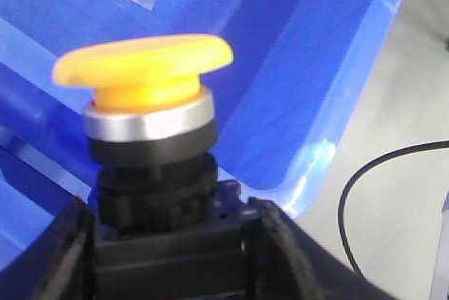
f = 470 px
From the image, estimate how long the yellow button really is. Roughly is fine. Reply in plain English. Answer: It's 4 centimeters long.
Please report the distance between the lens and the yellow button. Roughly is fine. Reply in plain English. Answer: Maybe 10 centimeters.
